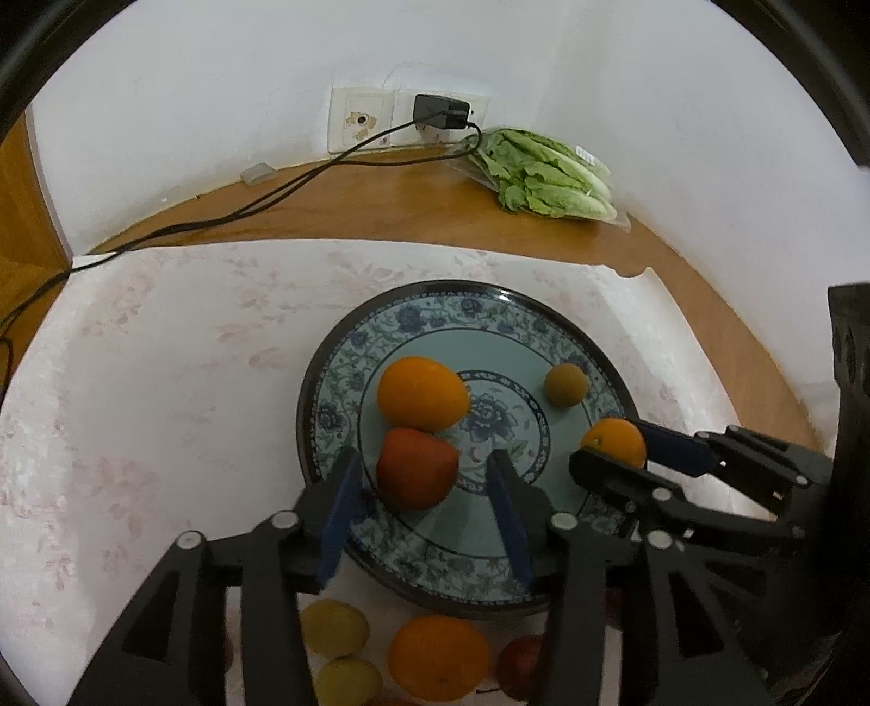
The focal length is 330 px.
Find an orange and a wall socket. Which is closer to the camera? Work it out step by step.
Orange: pixel (421, 391), depth ≈ 12.9 cm
Wall socket: pixel (405, 108), depth ≈ 34.0 cm
Compare the depths: 12.9 < 34.0
Answer: orange
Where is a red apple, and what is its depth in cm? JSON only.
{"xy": [416, 475], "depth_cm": 11.3}
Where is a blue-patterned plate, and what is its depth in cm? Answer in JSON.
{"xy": [381, 331], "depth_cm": 17.2}
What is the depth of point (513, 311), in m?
0.20
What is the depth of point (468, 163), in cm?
31.6
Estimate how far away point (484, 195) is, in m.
0.34
